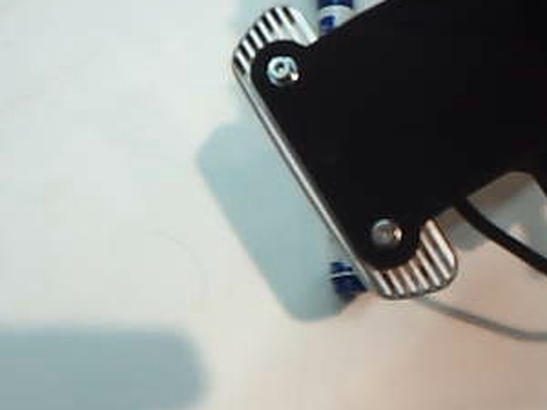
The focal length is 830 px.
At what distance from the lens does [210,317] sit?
0.310m

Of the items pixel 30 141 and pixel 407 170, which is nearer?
pixel 407 170

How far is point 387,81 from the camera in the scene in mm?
196

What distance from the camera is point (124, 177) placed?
0.323 metres

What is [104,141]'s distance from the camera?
326 mm

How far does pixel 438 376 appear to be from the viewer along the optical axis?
12.12 inches

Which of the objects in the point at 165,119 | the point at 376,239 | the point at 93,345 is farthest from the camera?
the point at 165,119

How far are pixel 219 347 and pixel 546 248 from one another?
134mm

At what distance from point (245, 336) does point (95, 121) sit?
99 millimetres

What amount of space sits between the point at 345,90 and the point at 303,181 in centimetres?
2.4

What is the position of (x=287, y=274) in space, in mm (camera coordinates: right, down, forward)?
(5, 26, 316)

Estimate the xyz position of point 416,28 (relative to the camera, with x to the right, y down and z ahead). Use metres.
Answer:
(0.034, -0.043, 0.198)

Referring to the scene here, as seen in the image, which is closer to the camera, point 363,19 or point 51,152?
point 363,19

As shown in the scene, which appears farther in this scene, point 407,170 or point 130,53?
point 130,53

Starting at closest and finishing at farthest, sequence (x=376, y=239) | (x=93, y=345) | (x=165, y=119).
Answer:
(x=376, y=239) < (x=93, y=345) < (x=165, y=119)

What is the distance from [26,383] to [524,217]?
7.66 inches

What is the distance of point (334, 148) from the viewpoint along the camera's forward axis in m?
0.194

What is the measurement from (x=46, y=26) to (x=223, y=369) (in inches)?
5.79

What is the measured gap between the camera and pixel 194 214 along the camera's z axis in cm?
32.0

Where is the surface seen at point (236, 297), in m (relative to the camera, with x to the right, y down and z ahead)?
(-0.014, 0.035, 0.313)

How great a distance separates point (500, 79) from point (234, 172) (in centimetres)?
14.8

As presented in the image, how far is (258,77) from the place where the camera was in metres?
0.197

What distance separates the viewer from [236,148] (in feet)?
1.075
